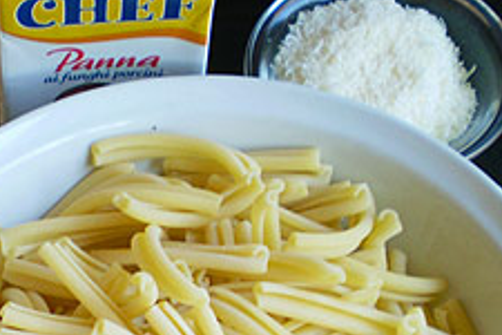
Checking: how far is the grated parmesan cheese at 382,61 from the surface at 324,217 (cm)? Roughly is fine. around 8 cm
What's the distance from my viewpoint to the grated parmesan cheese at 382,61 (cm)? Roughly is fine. around 53 cm
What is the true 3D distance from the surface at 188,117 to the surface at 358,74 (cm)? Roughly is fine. around 8 cm
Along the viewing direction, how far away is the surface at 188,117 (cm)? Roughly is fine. around 48 cm
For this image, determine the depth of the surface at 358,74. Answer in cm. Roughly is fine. around 53 cm
